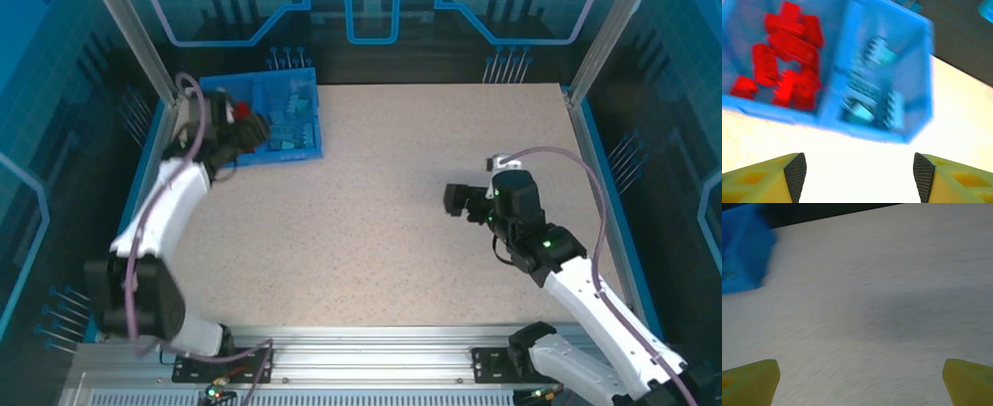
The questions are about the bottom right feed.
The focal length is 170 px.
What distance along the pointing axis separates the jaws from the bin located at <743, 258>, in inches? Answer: 13.2 inches
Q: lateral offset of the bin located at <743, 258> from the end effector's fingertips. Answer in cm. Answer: Left by 27.9 centimetres
